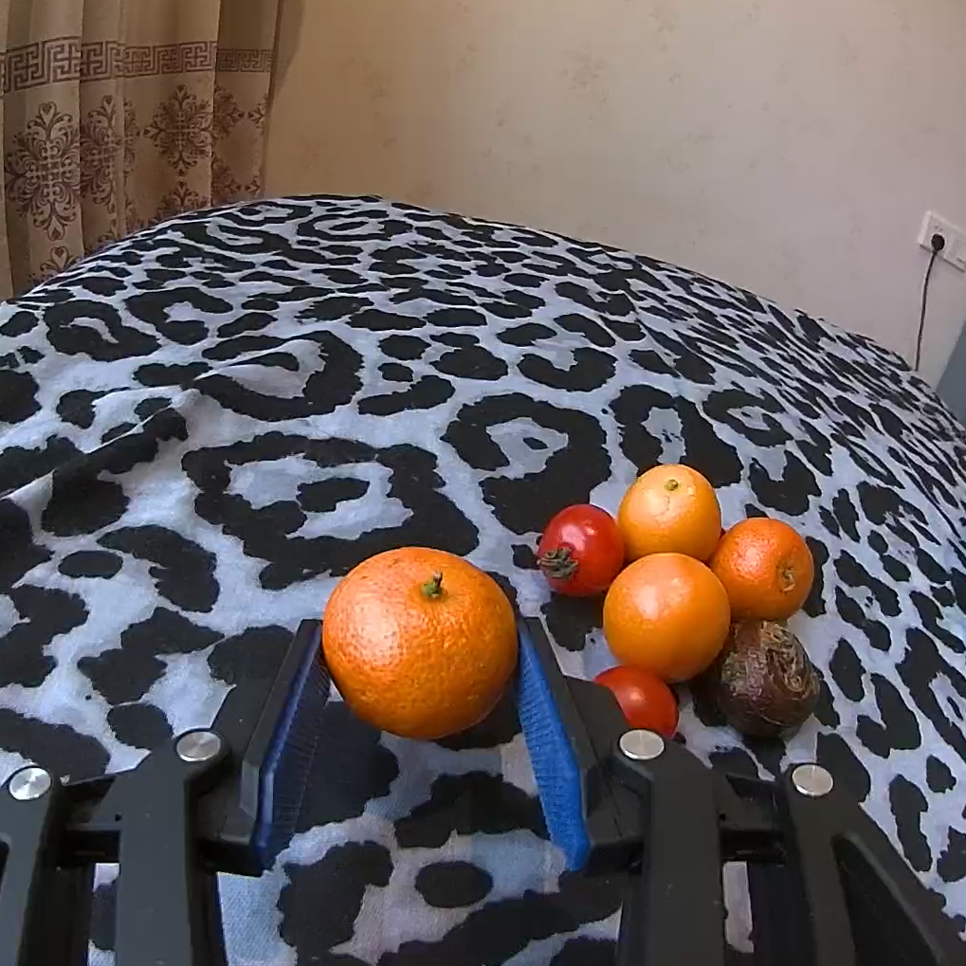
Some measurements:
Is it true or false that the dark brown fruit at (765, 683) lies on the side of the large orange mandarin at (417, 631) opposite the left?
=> True
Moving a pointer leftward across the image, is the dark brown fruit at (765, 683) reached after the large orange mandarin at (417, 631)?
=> No
